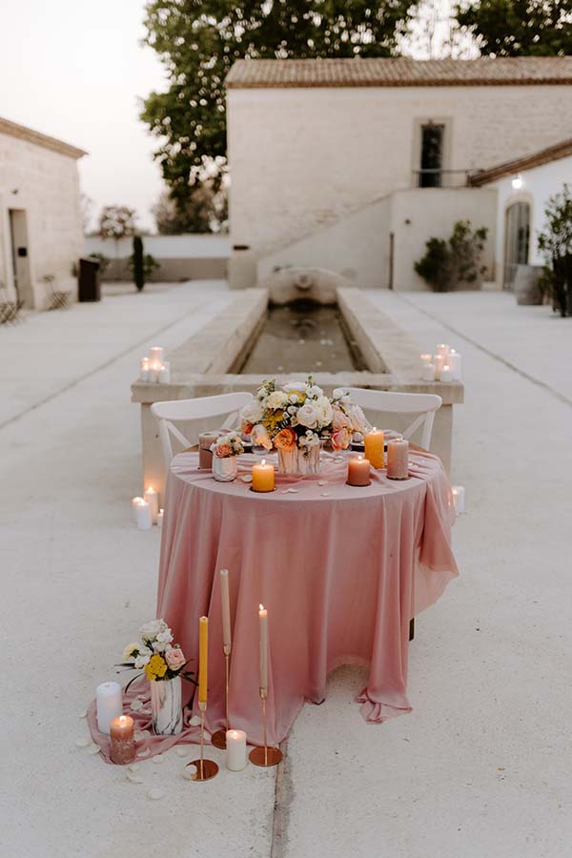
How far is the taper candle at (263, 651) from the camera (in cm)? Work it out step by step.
Opposite edges: (262, 605), (263, 698)
Physical span ≈ 28.1 cm
Span in the image = √((263 - 262)² + (698 - 605)²) = 93 px
Focal length ≈ 820 px
Distance = focal length · physical span / span in the image = 820 · 28.1 / 93 = 247.8 cm
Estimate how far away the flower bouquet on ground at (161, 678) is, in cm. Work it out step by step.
Opposite edges: (136, 641), (182, 732)
Physical span ≈ 33.3 cm
Span in the image = √((182 - 136)² + (732 - 641)²) = 102 px
Distance = focal length · physical span / span in the image = 820 · 33.3 / 102 = 267.7 cm
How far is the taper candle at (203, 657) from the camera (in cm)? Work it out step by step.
Opposite edges: (204, 616), (202, 710)
Physical span ≈ 28.4 cm
Span in the image = √((204 - 202)² + (710 - 616)²) = 94 px
Distance = focal length · physical span / span in the image = 820 · 28.4 / 94 = 247.7 cm
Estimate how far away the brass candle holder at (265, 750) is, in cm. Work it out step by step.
Opposite edges: (267, 692), (254, 765)
Physical span ≈ 23.5 cm
Span in the image = √((267 - 254)² + (765 - 692)²) = 74 px
Distance = focal length · physical span / span in the image = 820 · 23.5 / 74 = 260.4 cm
